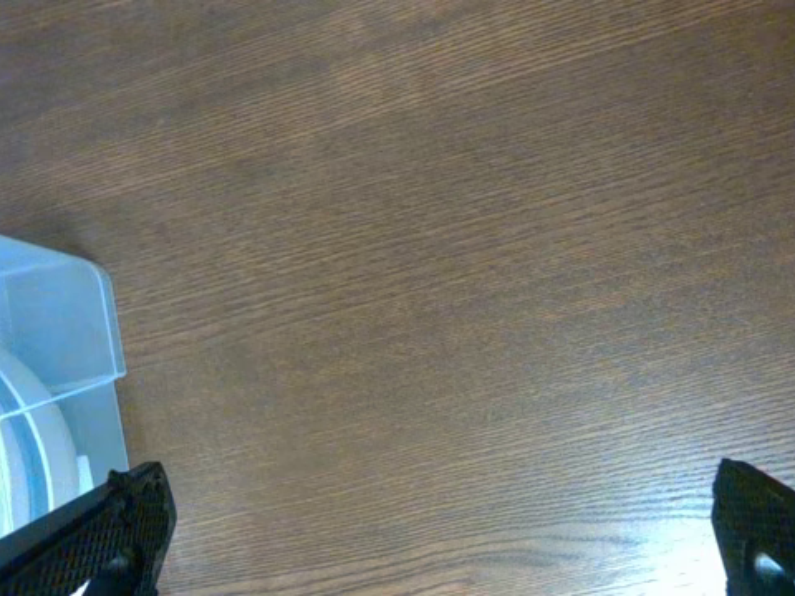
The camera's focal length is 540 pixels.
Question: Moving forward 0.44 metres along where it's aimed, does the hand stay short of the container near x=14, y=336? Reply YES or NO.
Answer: NO.

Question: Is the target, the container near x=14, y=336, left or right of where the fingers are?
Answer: left

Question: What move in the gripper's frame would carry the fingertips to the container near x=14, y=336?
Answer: 0.257 metres to the left, then 0.087 metres down, then 0.212 metres forward.

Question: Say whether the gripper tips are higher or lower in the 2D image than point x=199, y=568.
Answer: Higher.

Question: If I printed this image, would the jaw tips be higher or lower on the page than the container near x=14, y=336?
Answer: Lower.

